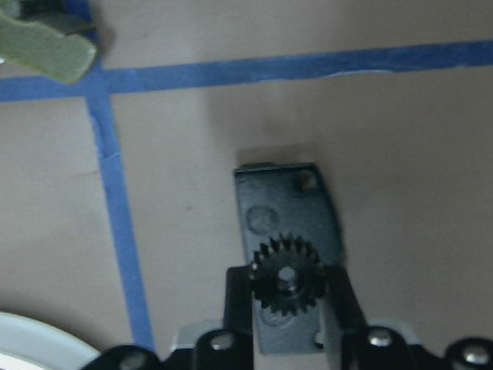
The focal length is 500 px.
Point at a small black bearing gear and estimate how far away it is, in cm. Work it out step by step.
Position in the image: (288, 274)
Opposite edges: (288, 236), (288, 313)
Apparent size = 313 - 236 = 77 px
True size ~ 2.3 cm
Depth = focal length * true size / apparent size = 500 * 2.3 / 77 = 14.9 cm
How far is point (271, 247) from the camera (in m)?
0.155
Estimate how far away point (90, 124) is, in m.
0.210
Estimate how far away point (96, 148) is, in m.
0.213
